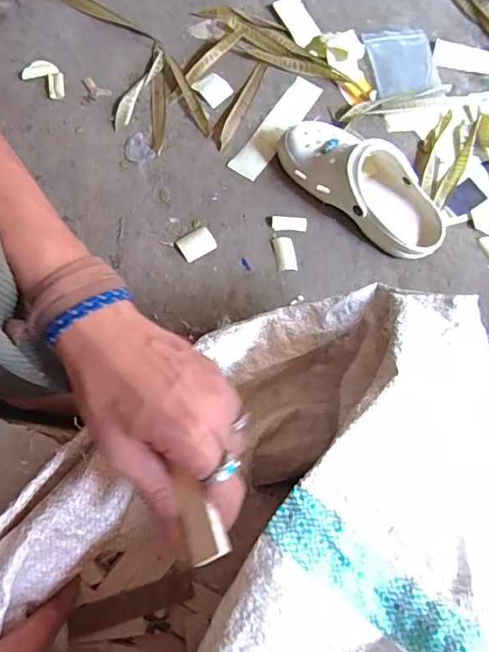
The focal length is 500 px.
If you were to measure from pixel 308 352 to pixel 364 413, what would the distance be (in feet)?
0.46

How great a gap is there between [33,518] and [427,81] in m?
0.75

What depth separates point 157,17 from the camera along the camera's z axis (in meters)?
0.74

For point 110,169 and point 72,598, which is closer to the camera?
point 72,598

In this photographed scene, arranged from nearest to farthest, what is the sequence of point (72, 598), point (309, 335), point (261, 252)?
1. point (72, 598)
2. point (309, 335)
3. point (261, 252)

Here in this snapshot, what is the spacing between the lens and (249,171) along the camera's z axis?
26.62 inches

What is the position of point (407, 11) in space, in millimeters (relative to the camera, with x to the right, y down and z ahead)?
(252, -490, 761)

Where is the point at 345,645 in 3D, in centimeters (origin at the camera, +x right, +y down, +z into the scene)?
(5.4, 17.1, 27.8)

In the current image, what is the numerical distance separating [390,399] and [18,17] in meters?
0.78

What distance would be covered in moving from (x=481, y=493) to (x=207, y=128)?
1.864 ft

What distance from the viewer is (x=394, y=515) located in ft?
0.97

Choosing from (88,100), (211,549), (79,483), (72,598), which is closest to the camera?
(211,549)

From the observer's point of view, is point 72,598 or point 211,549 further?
point 72,598

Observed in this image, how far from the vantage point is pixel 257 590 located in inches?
10.74

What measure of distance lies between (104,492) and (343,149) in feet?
1.55

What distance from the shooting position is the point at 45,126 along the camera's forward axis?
669 millimetres

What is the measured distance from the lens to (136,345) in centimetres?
28.8

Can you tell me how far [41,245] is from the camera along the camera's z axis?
0.28 m

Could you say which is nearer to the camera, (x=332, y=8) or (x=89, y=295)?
(x=89, y=295)

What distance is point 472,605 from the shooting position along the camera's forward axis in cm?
28.7

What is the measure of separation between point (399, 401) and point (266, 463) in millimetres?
137

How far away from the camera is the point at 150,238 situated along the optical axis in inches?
24.71

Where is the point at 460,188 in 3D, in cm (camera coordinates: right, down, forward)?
(29.6, -18.9, 68.3)
